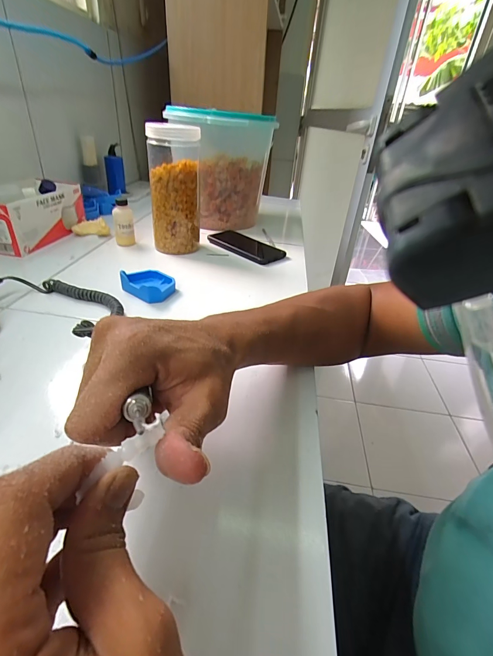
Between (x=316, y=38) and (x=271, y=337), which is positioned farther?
(x=316, y=38)

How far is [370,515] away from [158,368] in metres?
0.42

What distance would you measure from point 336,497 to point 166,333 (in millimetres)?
409

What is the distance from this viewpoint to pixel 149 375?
0.18 meters

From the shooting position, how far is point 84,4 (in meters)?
0.87

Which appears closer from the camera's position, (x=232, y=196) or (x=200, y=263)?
(x=200, y=263)

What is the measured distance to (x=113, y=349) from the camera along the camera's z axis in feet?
0.59

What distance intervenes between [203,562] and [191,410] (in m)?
0.11

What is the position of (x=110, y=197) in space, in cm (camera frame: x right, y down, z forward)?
(-33.0, -31.8, 80.2)

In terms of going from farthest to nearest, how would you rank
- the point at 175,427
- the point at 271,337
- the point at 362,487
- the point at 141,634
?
the point at 362,487
the point at 271,337
the point at 175,427
the point at 141,634

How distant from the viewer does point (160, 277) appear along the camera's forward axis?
51.6 centimetres

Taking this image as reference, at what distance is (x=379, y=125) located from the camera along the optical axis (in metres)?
1.20

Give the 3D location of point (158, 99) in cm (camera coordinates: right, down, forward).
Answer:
(-29.2, -75.7, 109.3)

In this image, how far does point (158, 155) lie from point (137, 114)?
68.5 centimetres

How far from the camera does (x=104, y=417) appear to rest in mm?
168

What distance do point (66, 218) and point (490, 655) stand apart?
81.7cm

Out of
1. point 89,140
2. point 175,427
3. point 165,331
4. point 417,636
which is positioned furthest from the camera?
point 89,140

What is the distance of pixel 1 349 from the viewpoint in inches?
14.38

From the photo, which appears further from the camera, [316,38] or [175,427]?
[316,38]

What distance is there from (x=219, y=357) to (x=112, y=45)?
1.18m

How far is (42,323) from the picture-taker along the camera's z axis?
409mm

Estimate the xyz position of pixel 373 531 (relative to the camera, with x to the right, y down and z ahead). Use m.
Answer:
(0.165, 0.265, 0.430)

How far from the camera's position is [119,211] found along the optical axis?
616mm
